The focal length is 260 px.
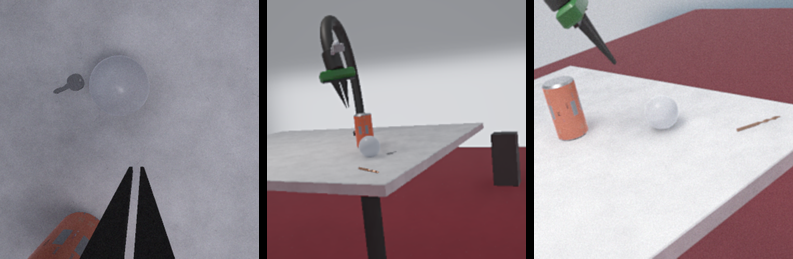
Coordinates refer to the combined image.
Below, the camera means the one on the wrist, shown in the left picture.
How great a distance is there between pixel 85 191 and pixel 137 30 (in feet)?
0.706

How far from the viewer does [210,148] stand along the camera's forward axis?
1.043 feet

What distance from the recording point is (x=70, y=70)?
33.5 centimetres

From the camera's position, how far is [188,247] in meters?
0.336

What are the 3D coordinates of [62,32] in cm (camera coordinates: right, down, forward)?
(-8.3, -12.0, 33.2)

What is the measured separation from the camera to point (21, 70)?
346 mm

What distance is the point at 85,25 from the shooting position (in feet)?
1.070

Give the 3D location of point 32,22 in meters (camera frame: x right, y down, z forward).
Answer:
(-0.119, -0.134, 0.336)

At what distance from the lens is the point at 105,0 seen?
12.57 inches

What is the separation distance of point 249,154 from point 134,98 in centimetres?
16.3

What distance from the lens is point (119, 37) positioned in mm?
321

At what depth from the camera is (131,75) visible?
264 mm

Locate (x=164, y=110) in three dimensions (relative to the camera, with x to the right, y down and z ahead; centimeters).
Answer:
(4.4, -2.4, 32.2)

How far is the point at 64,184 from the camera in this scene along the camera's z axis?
35.3 centimetres
